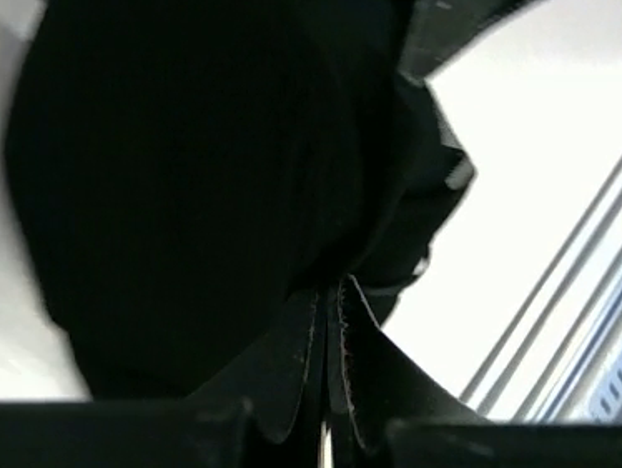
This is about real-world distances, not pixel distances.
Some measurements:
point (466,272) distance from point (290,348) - 9 inches.
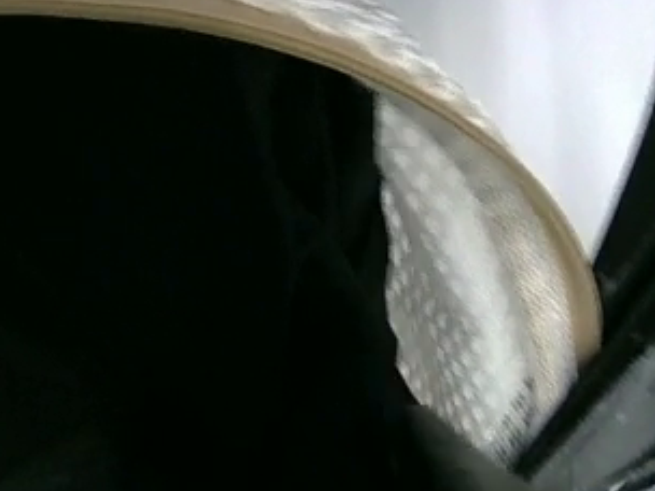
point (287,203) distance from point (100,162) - 1 inch.
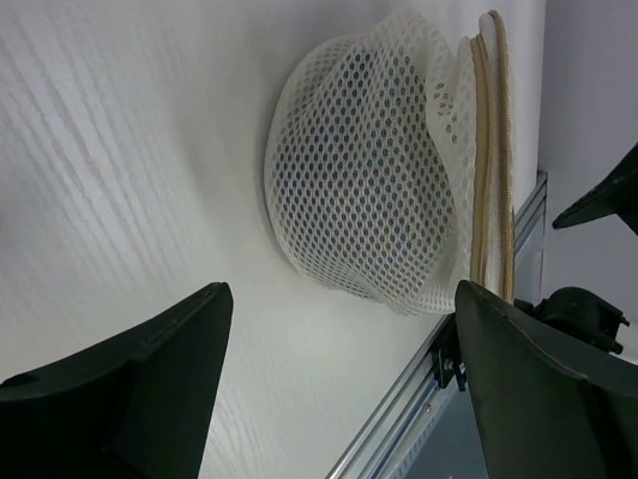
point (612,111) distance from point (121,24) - 26 inches.
